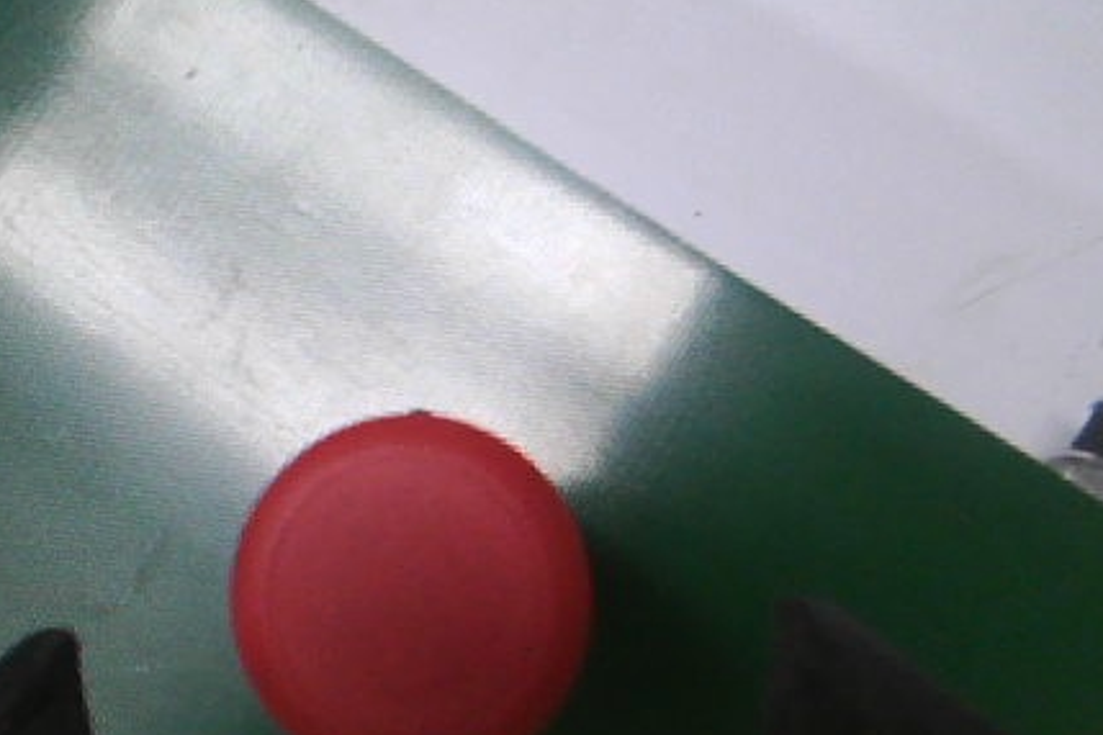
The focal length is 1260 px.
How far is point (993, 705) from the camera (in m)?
0.196
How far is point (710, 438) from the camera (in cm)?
20.6
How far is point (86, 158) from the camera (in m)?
0.221
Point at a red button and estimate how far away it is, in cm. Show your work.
Position in the image: (410, 587)
Endpoints: (283, 472), (541, 730)
Size in the image = √((541 − 283)² + (730 − 472)²) = 365 px
Real size ≈ 4.0 cm
Depth = focal length × real size ÷ size in the image = 1260 × 4.0 ÷ 365 = 13.8 cm
